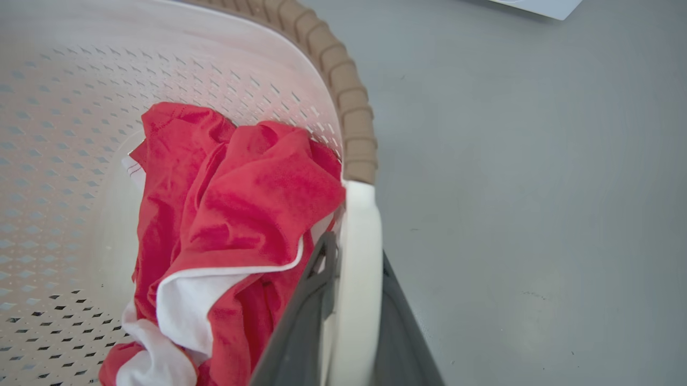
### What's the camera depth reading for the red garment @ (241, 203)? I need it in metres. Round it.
It's roughly 0.13 metres from the lens.

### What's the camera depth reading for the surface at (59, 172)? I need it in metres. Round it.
It's roughly 0.21 metres from the lens.

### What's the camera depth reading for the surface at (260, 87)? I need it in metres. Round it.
It's roughly 0.16 metres from the lens.

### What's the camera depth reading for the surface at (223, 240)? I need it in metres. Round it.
It's roughly 0.13 metres from the lens.

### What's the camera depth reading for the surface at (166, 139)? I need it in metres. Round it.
It's roughly 0.19 metres from the lens.

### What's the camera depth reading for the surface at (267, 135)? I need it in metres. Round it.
It's roughly 0.17 metres from the lens.

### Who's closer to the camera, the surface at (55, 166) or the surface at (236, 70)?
The surface at (236, 70) is closer to the camera.

